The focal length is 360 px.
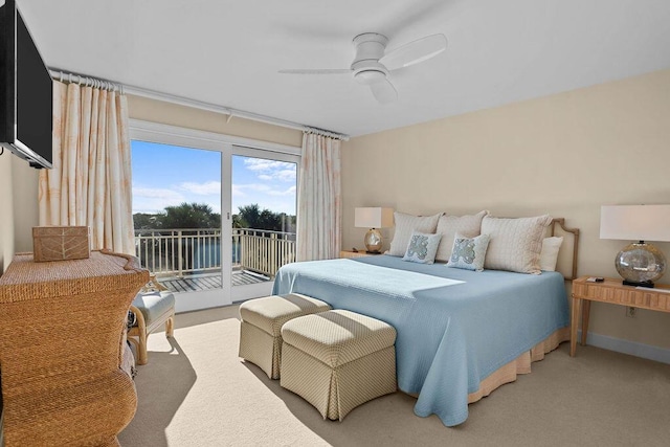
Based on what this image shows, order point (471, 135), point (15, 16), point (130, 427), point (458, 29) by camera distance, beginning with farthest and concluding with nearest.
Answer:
1. point (471, 135)
2. point (458, 29)
3. point (130, 427)
4. point (15, 16)

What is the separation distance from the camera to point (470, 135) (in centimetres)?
403

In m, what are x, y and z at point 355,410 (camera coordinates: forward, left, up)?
(2.06, -0.12, -1.09)

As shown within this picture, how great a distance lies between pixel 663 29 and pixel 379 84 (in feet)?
5.84

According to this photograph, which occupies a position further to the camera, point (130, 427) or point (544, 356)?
point (544, 356)

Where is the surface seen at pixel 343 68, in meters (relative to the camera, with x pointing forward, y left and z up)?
(2.93, -0.07, 1.28)

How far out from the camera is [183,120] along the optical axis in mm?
3943

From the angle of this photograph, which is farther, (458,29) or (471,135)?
(471,135)

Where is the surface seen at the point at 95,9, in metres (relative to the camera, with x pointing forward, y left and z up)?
(2.11, 1.42, 1.27)

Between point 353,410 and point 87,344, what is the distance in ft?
4.67

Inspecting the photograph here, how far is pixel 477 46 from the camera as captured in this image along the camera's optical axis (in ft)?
8.18

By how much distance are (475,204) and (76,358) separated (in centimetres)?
378

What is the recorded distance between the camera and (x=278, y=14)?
2.13m

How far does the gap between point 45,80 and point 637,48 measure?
3692mm

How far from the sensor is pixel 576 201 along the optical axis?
327 cm

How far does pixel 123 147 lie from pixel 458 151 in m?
3.57

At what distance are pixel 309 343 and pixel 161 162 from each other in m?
2.89

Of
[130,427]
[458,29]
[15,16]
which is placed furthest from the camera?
[458,29]

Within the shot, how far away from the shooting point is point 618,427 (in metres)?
1.94

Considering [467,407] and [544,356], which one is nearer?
[467,407]

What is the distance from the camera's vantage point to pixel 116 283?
4.17ft

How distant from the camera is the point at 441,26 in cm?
225

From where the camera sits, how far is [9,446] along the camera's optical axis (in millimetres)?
1135
